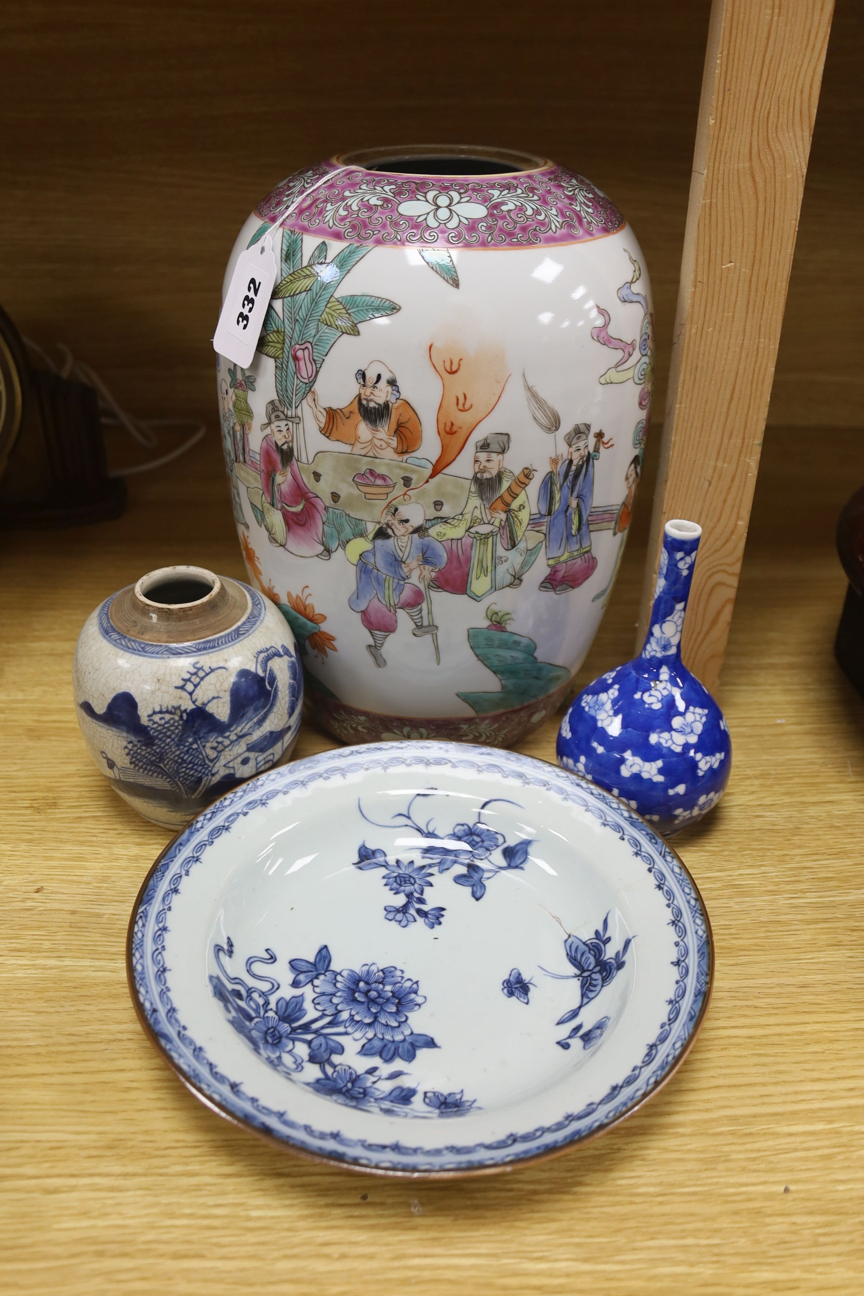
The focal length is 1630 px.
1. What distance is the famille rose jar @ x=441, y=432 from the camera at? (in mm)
729 mm or so.
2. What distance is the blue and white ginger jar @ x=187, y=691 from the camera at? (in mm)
743 mm or so.
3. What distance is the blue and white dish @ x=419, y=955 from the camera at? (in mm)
716 mm or so.
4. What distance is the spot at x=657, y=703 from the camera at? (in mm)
770 mm or so.
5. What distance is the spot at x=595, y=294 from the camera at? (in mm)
739 mm or so.
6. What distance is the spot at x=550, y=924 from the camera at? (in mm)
729 mm or so.
